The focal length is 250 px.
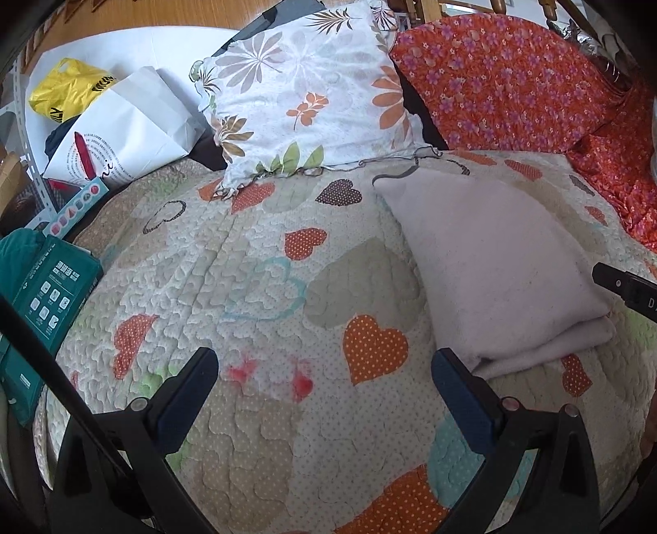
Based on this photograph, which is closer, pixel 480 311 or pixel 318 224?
pixel 480 311

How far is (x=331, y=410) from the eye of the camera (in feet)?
0.54

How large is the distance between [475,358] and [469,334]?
0.71 inches

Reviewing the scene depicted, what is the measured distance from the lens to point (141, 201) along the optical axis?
0.49m

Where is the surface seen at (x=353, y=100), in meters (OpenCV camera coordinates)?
(0.053, -0.321, 0.380)

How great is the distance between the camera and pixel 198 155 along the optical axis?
585 millimetres

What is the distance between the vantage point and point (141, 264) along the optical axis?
0.34m

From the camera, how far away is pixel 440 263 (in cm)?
19.2

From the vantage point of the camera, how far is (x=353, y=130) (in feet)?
1.33

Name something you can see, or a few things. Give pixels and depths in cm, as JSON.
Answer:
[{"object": "flowered pillow", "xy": [312, 94], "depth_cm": 38.9}, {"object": "quilt", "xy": [254, 263], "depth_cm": 30.8}]

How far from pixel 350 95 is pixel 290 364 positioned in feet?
1.47

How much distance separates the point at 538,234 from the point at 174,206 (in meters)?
0.62

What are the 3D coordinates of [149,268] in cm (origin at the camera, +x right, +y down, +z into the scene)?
(-27.4, -1.1, 32.7)

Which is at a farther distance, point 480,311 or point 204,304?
point 204,304

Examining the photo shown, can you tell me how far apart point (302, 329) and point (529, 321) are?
193 millimetres

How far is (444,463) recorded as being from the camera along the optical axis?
11.8 cm

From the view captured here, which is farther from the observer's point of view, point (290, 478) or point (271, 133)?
point (271, 133)

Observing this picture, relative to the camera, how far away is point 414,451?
13.0cm
